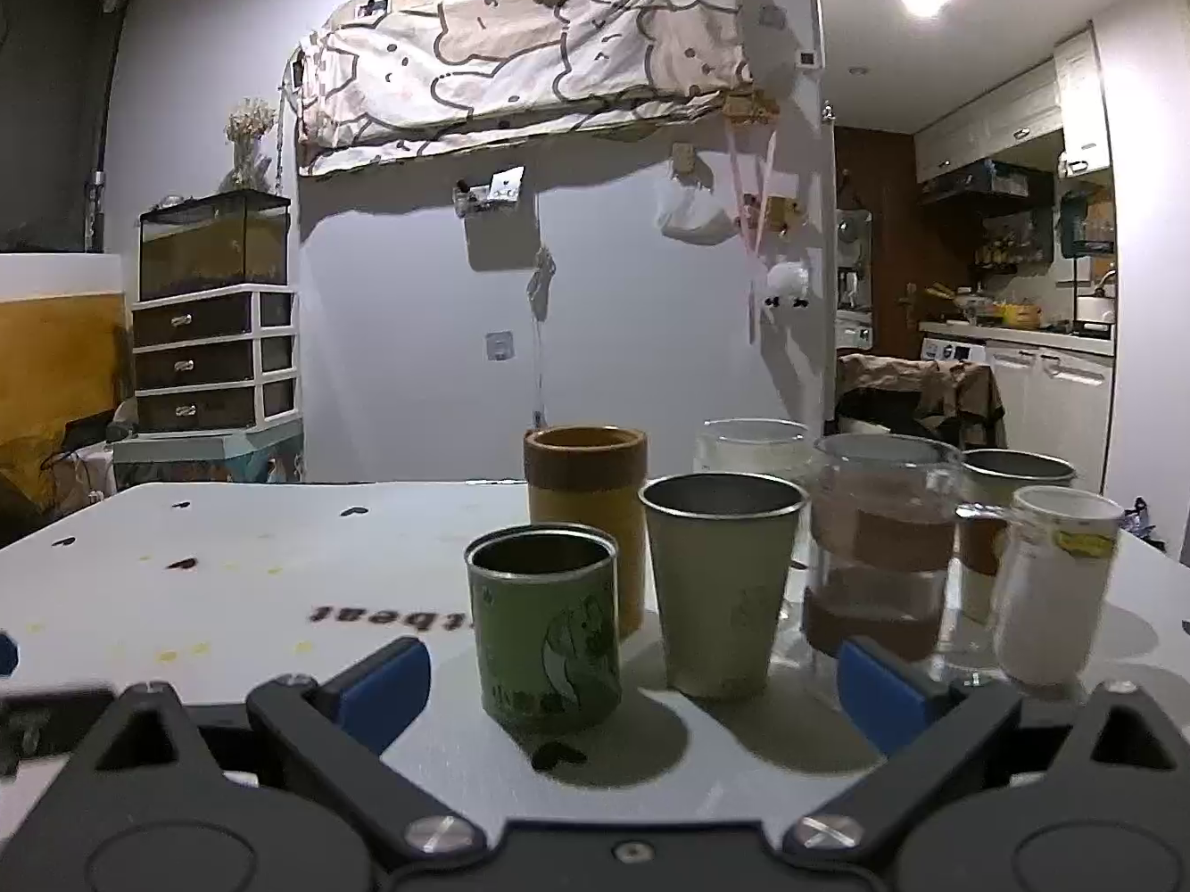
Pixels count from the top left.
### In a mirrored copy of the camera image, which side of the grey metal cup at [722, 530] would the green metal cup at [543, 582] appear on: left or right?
right

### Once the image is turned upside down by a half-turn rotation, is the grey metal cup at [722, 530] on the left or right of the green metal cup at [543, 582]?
left

